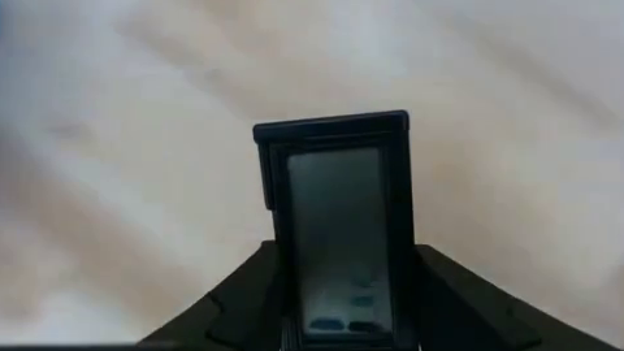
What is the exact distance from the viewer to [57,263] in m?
0.199

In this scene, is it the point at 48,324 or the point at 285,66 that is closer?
the point at 285,66

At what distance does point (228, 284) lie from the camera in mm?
79

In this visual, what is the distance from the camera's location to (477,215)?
0.527ft

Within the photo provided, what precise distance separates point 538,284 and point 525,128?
0.195 feet

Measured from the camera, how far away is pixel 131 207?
0.618 feet

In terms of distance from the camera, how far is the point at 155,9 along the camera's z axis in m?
0.177

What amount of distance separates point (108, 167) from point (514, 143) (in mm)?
170

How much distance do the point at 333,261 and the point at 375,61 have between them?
0.093 metres

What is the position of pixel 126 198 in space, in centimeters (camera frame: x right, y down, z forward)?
(-8.4, 1.0, 18.8)

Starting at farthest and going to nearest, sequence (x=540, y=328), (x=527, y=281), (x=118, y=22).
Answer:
(x=118, y=22), (x=527, y=281), (x=540, y=328)

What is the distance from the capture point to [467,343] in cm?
7.0

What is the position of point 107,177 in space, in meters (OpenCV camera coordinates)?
(-0.093, 0.001, 0.189)

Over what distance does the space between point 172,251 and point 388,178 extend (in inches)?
4.99

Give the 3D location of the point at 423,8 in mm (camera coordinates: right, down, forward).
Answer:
(41, -62, 157)

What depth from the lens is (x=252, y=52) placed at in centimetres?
17.1

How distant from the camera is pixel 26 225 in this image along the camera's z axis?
0.200 m

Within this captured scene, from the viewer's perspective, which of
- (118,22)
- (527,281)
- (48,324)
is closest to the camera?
(527,281)

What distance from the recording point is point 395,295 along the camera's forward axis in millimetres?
96

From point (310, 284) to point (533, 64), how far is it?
0.382 feet

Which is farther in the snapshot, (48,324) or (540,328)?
(48,324)

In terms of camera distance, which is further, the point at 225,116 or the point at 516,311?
the point at 225,116
